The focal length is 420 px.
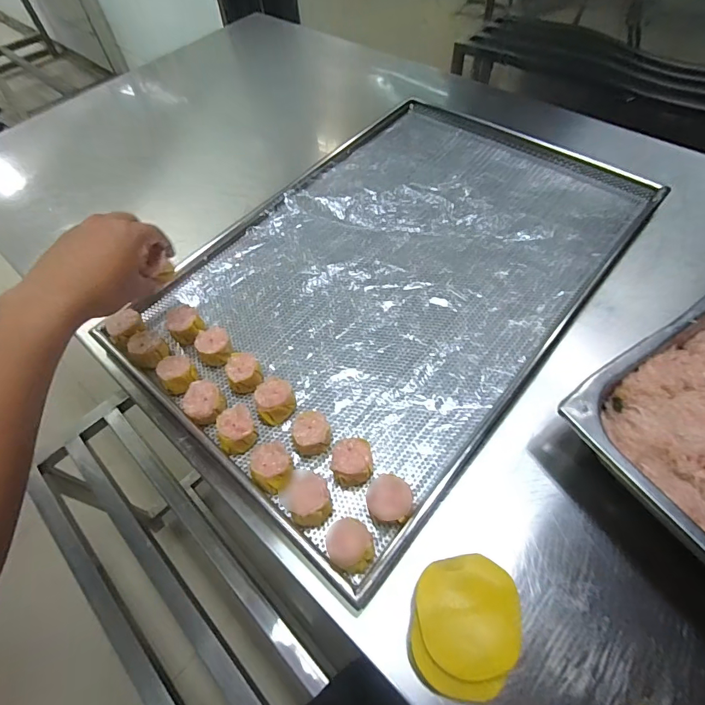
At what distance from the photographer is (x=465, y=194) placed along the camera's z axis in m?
0.59

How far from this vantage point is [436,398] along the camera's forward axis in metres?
0.43

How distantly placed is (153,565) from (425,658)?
51.7cm

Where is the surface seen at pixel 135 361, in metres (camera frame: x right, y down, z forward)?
(-0.238, 0.010, 0.459)

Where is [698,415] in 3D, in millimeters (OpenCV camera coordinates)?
(284, 51, 343)

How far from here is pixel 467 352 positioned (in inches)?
17.87

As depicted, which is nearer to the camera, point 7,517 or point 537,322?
point 7,517

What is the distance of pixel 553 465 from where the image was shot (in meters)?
0.40

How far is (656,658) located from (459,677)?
0.15 m

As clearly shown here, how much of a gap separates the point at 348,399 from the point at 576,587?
25.4cm

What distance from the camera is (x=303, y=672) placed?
55.5cm

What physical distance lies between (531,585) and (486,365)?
20.2cm

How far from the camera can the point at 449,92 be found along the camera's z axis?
3.680 feet

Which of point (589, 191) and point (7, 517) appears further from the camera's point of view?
point (589, 191)

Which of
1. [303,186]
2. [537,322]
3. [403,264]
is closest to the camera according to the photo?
[537,322]

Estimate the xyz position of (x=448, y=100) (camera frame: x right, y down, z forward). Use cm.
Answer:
(25.7, -67.3, 111.6)

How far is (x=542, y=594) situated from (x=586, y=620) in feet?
0.11

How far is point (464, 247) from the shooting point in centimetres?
54.1

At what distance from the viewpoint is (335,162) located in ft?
2.08

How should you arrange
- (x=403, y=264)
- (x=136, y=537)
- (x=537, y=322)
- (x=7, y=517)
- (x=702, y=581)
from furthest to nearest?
(x=136, y=537) > (x=403, y=264) > (x=537, y=322) > (x=702, y=581) > (x=7, y=517)

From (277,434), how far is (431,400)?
0.16 m

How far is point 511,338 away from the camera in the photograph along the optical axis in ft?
1.49

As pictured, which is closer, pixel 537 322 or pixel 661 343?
pixel 661 343
